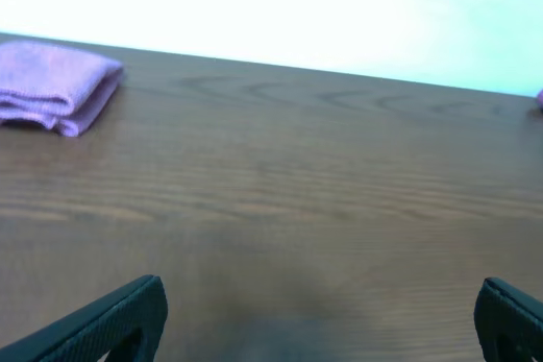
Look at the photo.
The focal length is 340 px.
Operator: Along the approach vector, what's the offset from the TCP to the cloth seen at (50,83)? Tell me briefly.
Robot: Looks like 0.260 m.
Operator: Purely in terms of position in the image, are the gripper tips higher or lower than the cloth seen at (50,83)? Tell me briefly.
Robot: The gripper tips are lower in the image.
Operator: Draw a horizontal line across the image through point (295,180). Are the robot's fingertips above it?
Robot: No.
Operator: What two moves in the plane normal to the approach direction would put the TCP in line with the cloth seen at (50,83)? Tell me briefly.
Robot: Roughly 0.261 m to the left and 0.008 m up.
